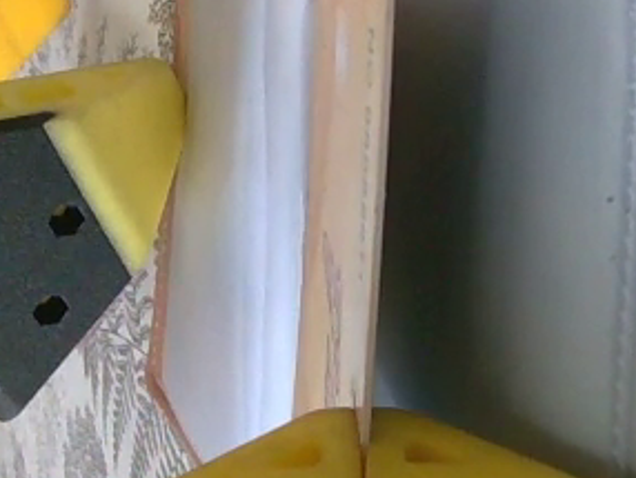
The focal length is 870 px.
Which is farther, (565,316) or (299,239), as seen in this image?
(299,239)

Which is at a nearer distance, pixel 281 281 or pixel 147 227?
pixel 281 281

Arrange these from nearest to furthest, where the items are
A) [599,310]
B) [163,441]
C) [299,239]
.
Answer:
1. [599,310]
2. [299,239]
3. [163,441]

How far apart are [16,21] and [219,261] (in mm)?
133

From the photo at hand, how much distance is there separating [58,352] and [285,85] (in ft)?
0.224

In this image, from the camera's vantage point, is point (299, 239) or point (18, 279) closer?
point (299, 239)

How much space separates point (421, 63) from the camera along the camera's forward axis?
0.338ft

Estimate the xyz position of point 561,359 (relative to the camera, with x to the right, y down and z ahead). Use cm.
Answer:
(2.4, 1.1, 8.5)

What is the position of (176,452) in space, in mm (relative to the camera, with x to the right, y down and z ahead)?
(-33, 49, 212)

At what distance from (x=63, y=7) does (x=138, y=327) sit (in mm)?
99

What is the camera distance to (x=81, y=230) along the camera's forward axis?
0.514 ft

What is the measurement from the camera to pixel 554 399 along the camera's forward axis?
3.43 inches

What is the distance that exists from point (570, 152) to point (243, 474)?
4.2 centimetres

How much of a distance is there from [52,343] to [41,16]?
0.423 feet

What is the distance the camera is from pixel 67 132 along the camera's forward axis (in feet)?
0.485

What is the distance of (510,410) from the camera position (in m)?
0.093

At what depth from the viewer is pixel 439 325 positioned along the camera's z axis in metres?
0.104

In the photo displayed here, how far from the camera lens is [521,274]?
0.090 metres

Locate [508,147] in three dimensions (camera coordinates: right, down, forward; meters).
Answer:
(0.020, -0.010, 0.090)

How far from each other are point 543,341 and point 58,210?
0.099 m

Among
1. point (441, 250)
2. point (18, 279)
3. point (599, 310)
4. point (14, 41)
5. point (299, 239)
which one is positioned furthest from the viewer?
point (14, 41)

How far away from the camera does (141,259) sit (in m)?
0.166

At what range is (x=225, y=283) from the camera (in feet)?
0.527
